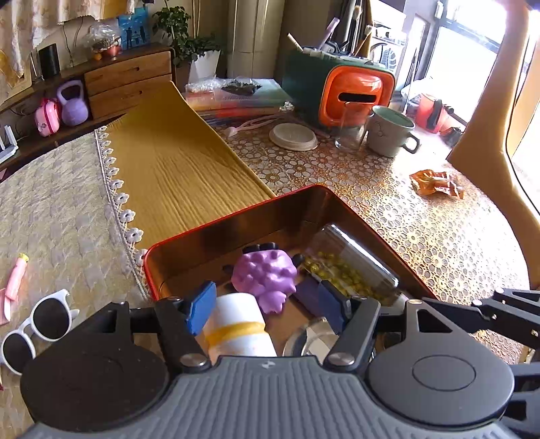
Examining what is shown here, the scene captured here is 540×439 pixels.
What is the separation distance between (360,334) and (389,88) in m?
0.507

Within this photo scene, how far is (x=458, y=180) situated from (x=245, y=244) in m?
0.439

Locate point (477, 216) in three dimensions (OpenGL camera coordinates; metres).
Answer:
(0.393, 0.015, -0.352)

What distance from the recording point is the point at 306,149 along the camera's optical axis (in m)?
0.402

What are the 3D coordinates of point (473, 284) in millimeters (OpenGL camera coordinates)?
(281, -83, -253)

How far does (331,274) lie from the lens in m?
0.212

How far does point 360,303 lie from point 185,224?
224mm

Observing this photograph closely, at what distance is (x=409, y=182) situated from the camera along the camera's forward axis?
0.383 meters

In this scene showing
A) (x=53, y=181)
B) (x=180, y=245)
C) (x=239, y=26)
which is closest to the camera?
(x=180, y=245)

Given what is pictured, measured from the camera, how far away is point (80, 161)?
0.334m

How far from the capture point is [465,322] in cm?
11.8

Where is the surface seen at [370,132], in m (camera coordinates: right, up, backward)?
(0.188, 0.169, -0.415)

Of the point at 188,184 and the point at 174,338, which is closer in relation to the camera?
the point at 174,338

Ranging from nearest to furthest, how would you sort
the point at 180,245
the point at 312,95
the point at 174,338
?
1. the point at 174,338
2. the point at 180,245
3. the point at 312,95

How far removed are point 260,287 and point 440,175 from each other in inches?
16.03

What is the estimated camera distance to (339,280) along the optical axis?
8.21 inches

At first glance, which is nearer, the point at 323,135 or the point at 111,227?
the point at 111,227

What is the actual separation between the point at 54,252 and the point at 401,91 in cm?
287.5

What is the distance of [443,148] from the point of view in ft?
5.894

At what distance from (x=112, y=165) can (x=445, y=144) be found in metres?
2.534

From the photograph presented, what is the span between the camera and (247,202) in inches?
12.03

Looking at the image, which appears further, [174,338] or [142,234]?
[142,234]

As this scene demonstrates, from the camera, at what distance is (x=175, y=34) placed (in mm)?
1124
